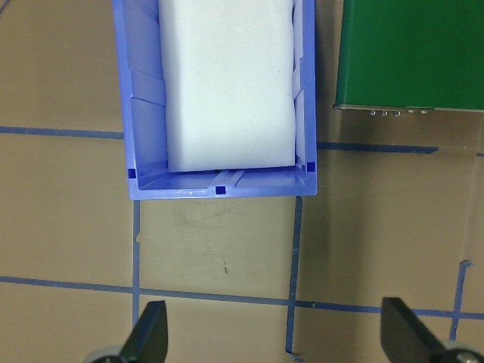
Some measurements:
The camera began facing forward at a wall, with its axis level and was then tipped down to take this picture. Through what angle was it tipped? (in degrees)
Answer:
80
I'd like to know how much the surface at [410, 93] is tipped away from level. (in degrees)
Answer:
3
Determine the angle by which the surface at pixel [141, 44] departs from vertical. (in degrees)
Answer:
2
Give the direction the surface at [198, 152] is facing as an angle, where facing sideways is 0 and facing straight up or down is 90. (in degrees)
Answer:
85
